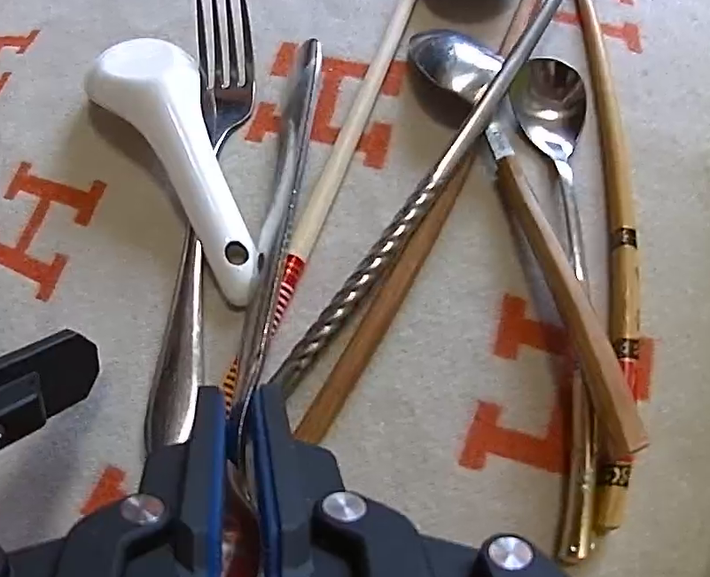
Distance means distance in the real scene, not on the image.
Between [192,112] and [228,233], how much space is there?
4.3 centimetres

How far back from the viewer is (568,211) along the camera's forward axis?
14.4 cm

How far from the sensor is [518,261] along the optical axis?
14.4 cm

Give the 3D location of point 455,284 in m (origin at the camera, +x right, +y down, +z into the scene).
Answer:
(0.027, -0.001, 0.143)

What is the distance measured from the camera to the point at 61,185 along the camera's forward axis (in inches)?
6.60

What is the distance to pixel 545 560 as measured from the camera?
0.237 feet

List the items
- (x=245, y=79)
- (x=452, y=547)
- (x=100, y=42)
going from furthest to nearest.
1. (x=100, y=42)
2. (x=245, y=79)
3. (x=452, y=547)

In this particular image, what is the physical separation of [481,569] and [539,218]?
92mm

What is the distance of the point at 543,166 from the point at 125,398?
138mm

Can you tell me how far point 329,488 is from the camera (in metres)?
0.090

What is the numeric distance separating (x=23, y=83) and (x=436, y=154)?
17.8cm

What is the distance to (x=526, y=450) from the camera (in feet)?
0.412

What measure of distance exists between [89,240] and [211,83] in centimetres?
6.7

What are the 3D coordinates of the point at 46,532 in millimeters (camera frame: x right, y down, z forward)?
(-83, 71, 124)

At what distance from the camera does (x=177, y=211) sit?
158 millimetres

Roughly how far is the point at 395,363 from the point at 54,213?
0.124 m

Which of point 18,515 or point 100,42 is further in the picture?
point 100,42

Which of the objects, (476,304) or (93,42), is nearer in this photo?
(476,304)

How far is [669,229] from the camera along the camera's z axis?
0.142 meters

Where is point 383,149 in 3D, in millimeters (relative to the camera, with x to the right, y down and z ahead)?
(9, -41, 160)

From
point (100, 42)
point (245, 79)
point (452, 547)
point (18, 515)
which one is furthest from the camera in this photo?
point (100, 42)

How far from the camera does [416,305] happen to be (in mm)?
142

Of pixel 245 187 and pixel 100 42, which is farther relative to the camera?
pixel 100 42
